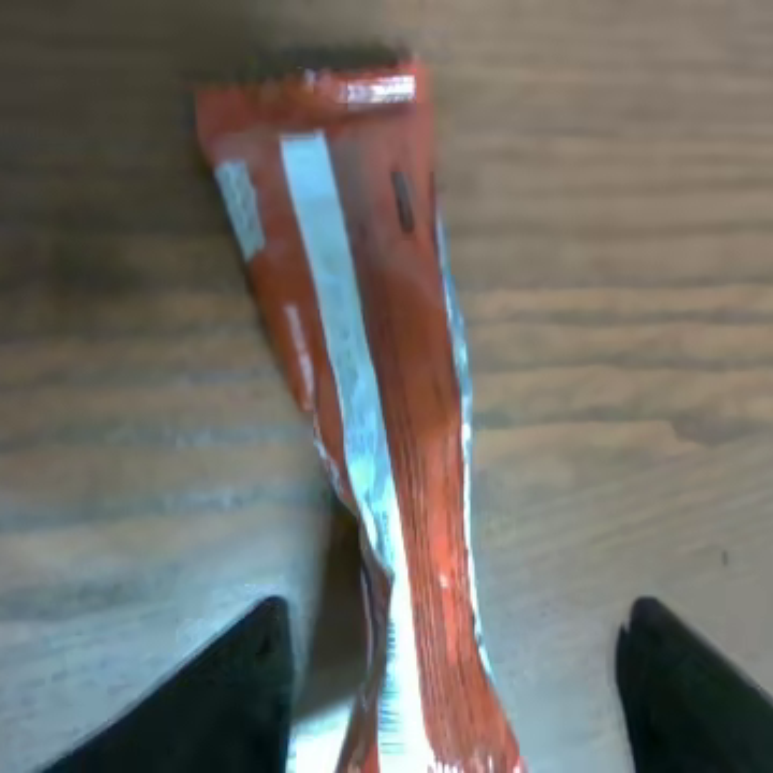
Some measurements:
Q: Does the orange snack bar at (376,368) appear on the left or right relative to the tool tip?
A: Left
Q: distance from camera to the orange snack bar at (376,368) (millimetres)?
A: ~148 mm
Q: In the wrist cam, what up/down offset separates the end effector's pointing axis from the orange snack bar at (376,368) (millimetres)?
A: Up 11 mm
